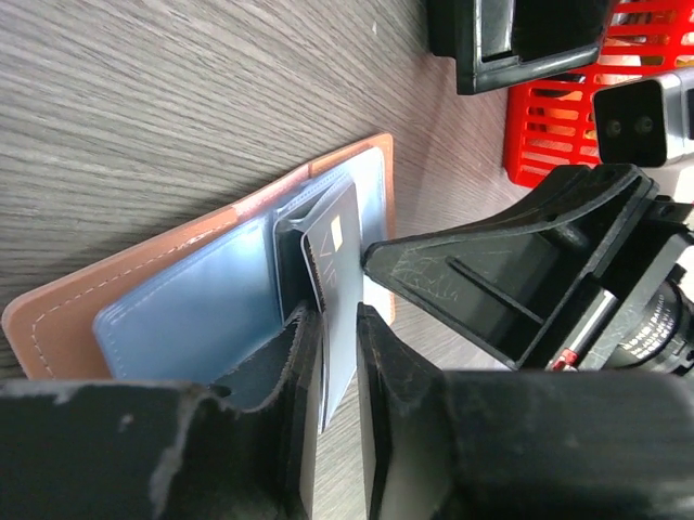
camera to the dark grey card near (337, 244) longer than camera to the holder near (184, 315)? yes
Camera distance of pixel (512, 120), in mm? 393 mm
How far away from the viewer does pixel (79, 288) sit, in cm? 9 cm
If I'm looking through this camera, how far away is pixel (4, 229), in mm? 79 mm
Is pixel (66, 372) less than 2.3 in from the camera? no
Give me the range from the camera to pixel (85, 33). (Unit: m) 0.08 m
